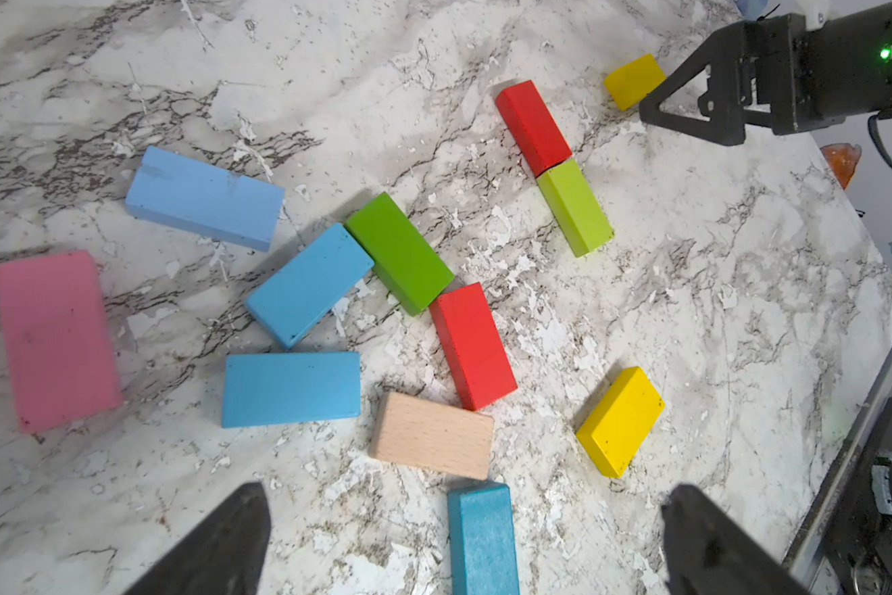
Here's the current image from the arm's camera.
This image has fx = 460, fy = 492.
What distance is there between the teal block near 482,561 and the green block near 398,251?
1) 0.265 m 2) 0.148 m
2) 0.148 m

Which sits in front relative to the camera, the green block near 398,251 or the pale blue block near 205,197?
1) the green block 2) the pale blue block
2) the pale blue block

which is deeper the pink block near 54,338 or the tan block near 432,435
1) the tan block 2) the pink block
1) the tan block

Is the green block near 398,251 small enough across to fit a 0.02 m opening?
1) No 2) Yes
1) No

